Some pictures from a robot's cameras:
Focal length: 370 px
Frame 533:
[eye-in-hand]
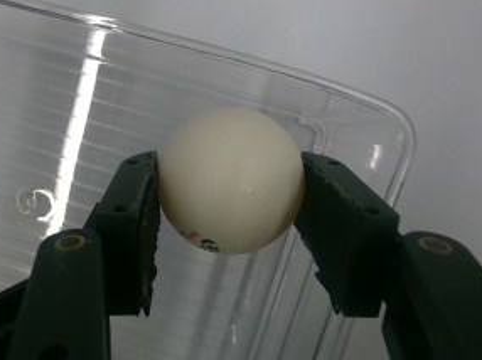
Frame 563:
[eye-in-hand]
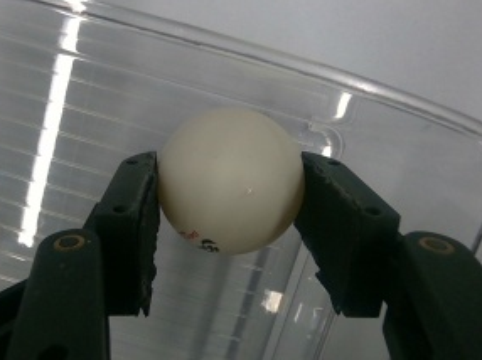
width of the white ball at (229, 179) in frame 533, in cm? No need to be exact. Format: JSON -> {"value_cm": 3}
